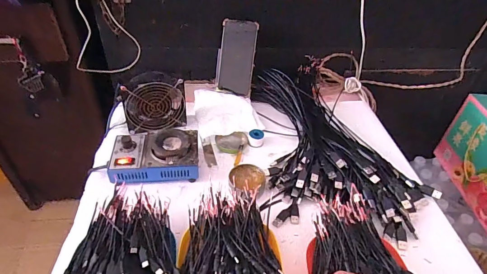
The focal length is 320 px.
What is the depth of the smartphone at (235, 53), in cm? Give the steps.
Edges: (241, 20), (231, 92)
Physical size parallel to the image plane ≈ 16.6 cm
Size in the image = √((241 - 231)² + (92 - 20)²) = 73 px
Distance = focal length · physical size / size in the image = 320 · 16.6 / 73 = 72.8 cm
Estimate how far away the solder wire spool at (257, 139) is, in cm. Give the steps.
Edges: (256, 129), (256, 147)
Physical size parallel to the image plane ≈ 3.7 cm
Size in the image = 147 - 129 = 18 px
Distance = focal length · physical size / size in the image = 320 · 3.7 / 18 = 65.8 cm
